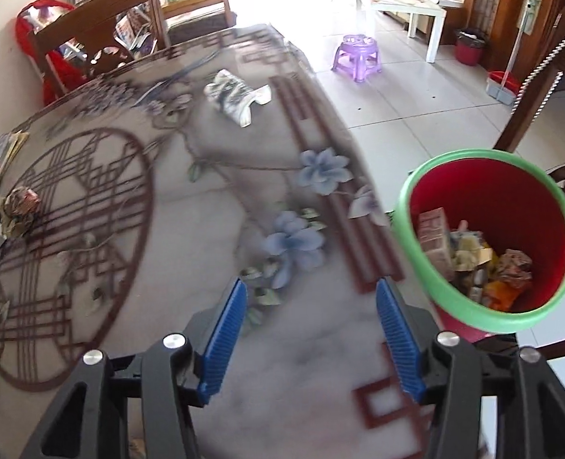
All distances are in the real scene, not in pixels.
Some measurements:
A straight line from the spot at [412, 131] to the spot at [517, 34] would be 128.4cm long.
In camera coordinates, the spot at [517, 34] has a depth of 118.5cm.
Ranking the spot at [217, 51] and the spot at [294, 110] by depth, the farther comes out as the spot at [217, 51].
The distance between the lens and the spot at [497, 166] is 31.8cm.
The spot at [412, 131] appears at a camera distance of 133.9cm.
The distance separating the spot at [294, 110] and the spot at [217, 51] is roughly 27.7cm.
Of the spot at [491, 105] and the spot at [292, 12], the more remote from the camera is the spot at [292, 12].
